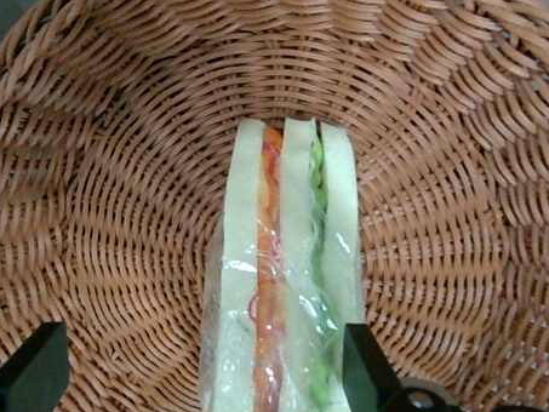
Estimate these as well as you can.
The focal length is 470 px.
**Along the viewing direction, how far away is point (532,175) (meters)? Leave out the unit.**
0.199

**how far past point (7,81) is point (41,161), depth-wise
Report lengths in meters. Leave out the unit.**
0.037

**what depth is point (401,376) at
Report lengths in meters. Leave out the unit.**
0.241

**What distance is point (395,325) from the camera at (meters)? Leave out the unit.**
0.235

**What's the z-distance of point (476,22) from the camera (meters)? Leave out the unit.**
0.168

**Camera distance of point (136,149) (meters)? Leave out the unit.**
0.226

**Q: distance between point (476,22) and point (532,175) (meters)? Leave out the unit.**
0.070

